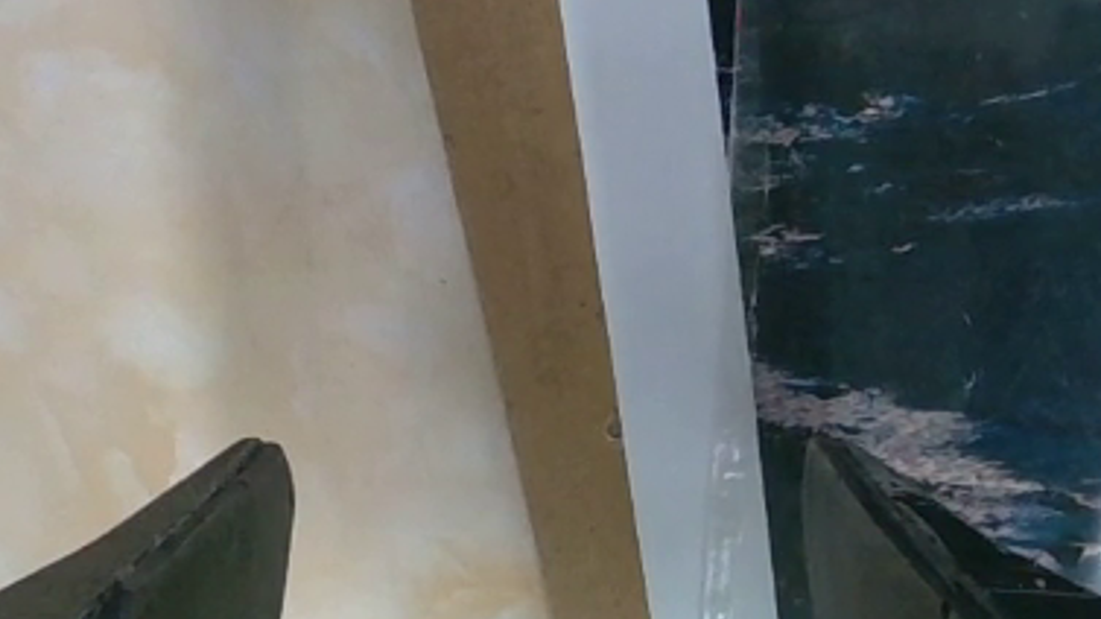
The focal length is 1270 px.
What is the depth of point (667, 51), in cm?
14.4
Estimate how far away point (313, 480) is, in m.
0.176
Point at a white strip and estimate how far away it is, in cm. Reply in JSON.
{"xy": [614, 36], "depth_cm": 14.5}
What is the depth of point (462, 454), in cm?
16.8
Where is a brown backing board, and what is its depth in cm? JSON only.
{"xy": [442, 36], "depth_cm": 15.1}
